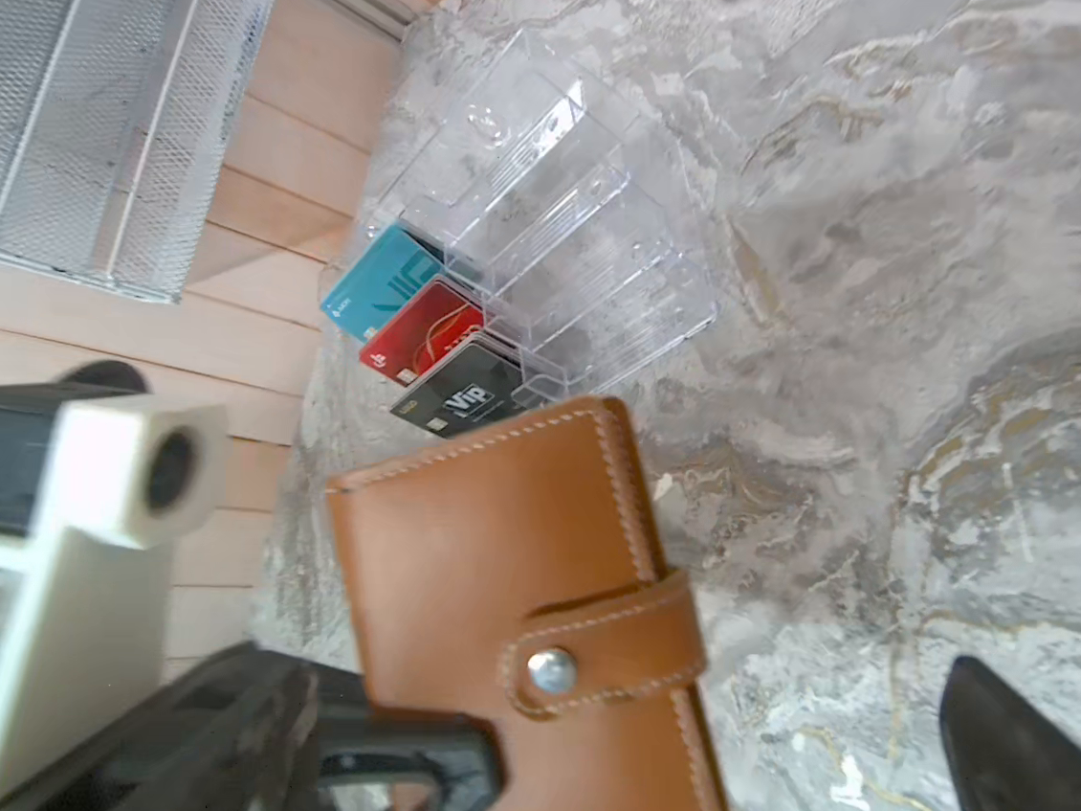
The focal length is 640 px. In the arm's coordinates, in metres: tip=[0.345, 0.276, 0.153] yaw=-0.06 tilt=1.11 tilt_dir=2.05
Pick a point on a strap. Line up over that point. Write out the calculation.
Strap: at (628, 637)
Going straight down, the gripper lands at: (964, 659)
Error right in the picture: about -0.033 m
Error up in the picture: about 0.007 m
Picture right, in the arm's axes = (cos(yaw), sin(yaw)) = (cos(-0.06), sin(-0.06)) = (0.998, -0.060)
Picture up, in the arm's axes = (-sin(yaw), cos(yaw)) = (0.060, 0.998)
Move = error right * picture right + error up * picture up = -0.033 * (0.998, -0.060) + 0.007 * (0.060, 0.998) = (-0.033, 0.009) m
New position = tip + move = (0.345, 0.276) + (-0.033, 0.009) = (0.312, 0.285) m
Distance to move = sqrt((-0.033)^2 + 0.009^2) = 0.034 m
Lined up before moving (within 0.02 m)? 0.034 >= 0.02, so no
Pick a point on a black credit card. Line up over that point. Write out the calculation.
Black credit card: at (462, 397)
Going straight down, the gripper lands at: (964, 659)
Error right in the picture: about -0.226 m
Error up in the picture: about 0.117 m
Picture right, in the arm's axes = (cos(yaw), sin(yaw)) = (cos(-0.06), sin(-0.06)) = (0.998, -0.060)
Picture up, in the arm's axes = (-sin(yaw), cos(yaw)) = (0.060, 0.998)
Move = error right * picture right + error up * picture up = -0.226 * (0.998, -0.060) + 0.117 * (0.060, 0.998) = (-0.219, 0.130) m
New position = tip + move = (0.345, 0.276) + (-0.219, 0.130) = (0.126, 0.406) m
Distance to move = sqrt((-0.219)^2 + 0.130^2) = 0.255 m
Lined up before moving (within 0.02 m)? 0.255 >= 0.02, so no
